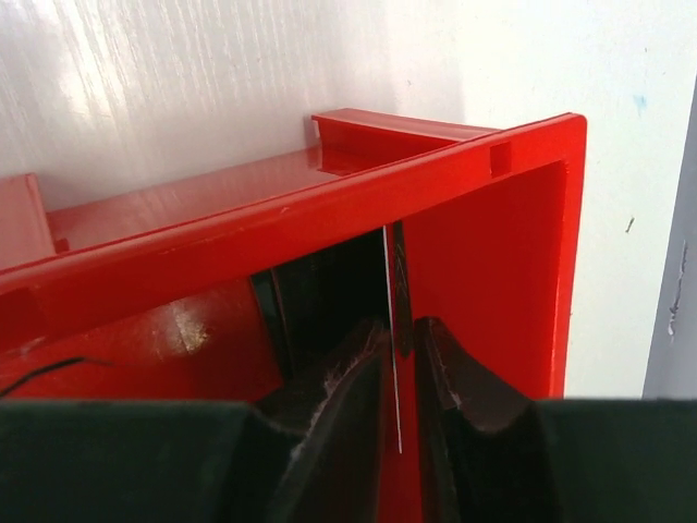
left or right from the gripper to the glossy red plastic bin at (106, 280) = Left
